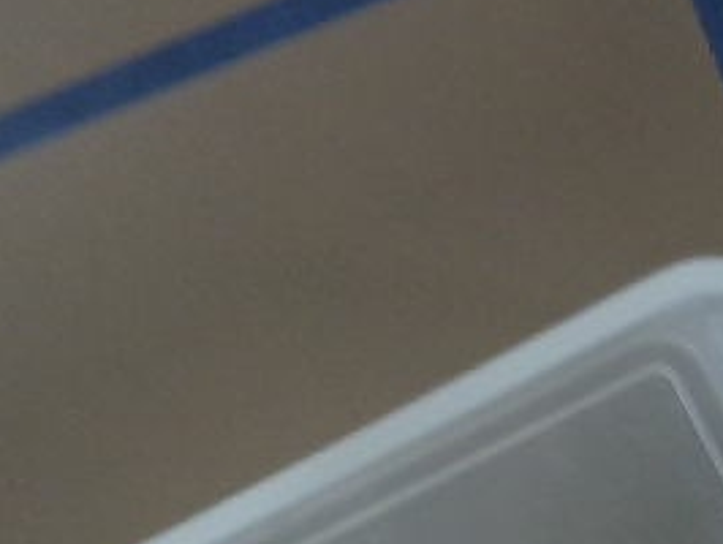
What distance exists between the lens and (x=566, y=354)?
0.268 meters

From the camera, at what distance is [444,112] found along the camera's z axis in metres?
0.275

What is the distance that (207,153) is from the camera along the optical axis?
0.284 metres

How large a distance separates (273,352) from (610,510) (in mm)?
80

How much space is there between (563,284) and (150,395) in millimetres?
95

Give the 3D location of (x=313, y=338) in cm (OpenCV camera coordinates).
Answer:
(-1.0, 1.5, 27.9)

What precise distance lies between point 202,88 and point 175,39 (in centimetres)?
1.3

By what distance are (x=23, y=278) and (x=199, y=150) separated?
5.0 cm

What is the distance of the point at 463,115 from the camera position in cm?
27.4

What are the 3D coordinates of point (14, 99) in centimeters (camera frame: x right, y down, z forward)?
(-7.9, -3.9, 29.2)

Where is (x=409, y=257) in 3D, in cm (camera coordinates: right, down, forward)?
(1.0, -0.3, 27.6)

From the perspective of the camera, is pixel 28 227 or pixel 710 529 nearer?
pixel 710 529

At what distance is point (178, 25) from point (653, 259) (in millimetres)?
118

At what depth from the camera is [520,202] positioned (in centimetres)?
27.2

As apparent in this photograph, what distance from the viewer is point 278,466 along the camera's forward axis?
280 millimetres

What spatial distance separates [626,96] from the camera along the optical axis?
0.880 feet

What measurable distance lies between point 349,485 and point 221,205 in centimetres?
6.8

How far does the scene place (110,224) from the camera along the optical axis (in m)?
0.288

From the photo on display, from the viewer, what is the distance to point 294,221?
281 mm
